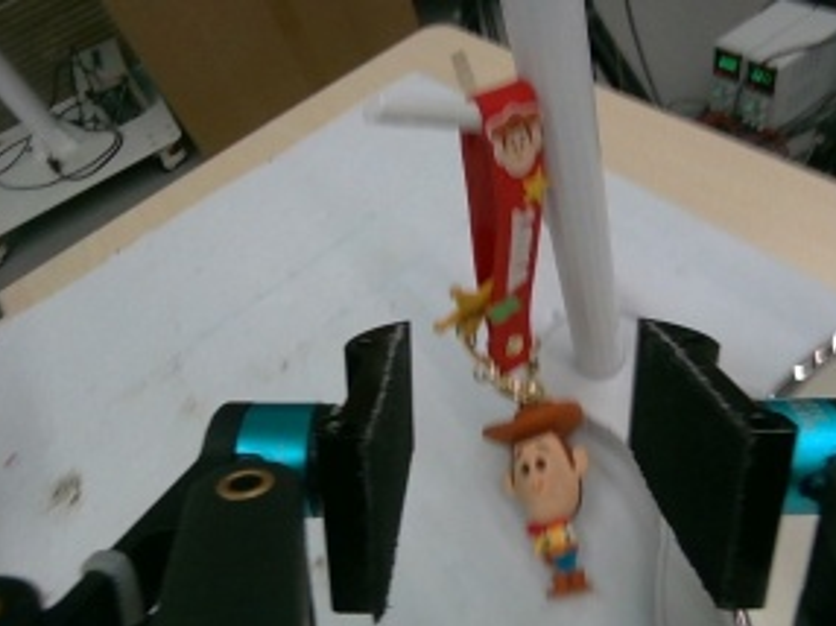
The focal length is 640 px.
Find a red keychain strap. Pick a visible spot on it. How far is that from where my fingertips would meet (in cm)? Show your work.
Where the fingertips would meet: at (508, 387), depth ≈ 11.2 cm
Red keychain strap: at (504, 159), depth ≈ 17.3 cm
Forward = object depth − fingertip depth = 17.3 − 11.2 = 6.1 cm
Right of the fingertips ≈ 0.4 cm
Down from the fingertips ≈ -5.8 cm
Distance = √(forward² + right² + down²) = √(6.1² + 0.4² + (-5.8)²) = 8.4 cm
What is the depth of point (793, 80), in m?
1.210
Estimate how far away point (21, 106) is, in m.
1.747
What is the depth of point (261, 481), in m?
0.067
